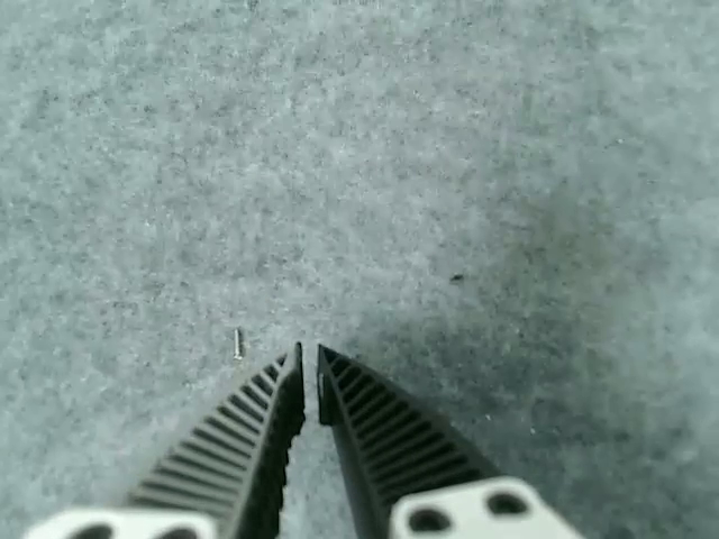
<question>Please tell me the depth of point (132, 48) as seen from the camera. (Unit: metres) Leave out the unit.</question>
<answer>0.20</answer>
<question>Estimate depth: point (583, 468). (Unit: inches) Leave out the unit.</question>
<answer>6</answer>
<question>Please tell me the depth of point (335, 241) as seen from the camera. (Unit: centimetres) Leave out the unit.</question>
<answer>17</answer>
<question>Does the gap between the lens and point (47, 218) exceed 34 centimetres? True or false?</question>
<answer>false</answer>
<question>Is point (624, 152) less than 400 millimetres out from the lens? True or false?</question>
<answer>true</answer>
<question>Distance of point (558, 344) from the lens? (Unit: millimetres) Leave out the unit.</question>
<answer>152</answer>
